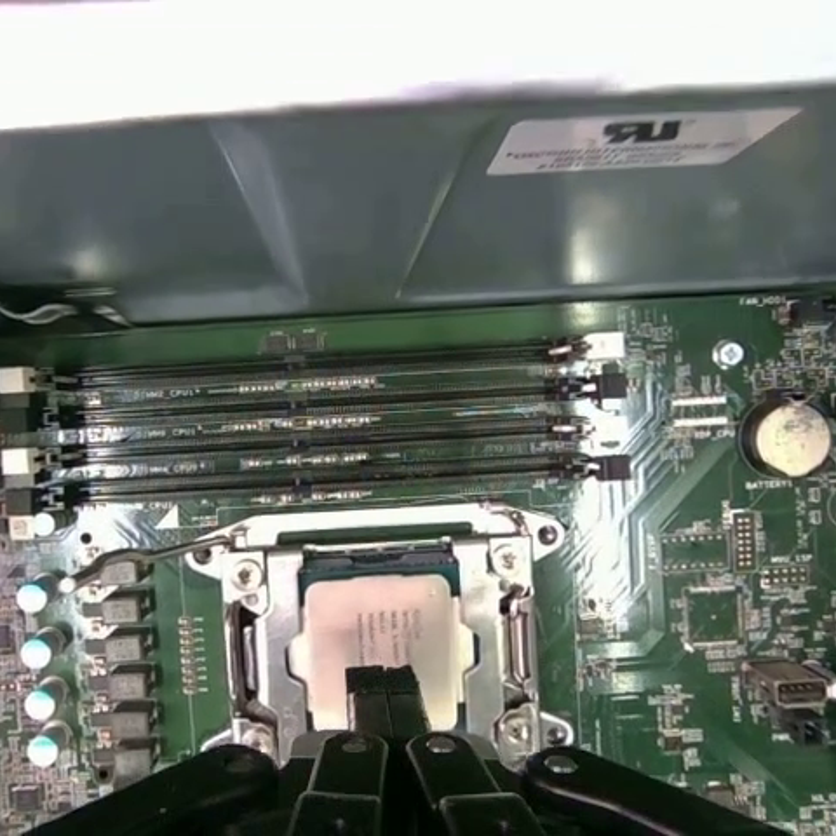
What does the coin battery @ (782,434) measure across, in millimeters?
24 millimeters
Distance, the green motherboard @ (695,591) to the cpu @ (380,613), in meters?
0.088 meters
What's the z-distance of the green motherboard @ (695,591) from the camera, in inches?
7.5 inches
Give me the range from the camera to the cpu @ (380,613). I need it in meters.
0.181 meters
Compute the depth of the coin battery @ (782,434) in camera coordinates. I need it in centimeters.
18.3 centimeters
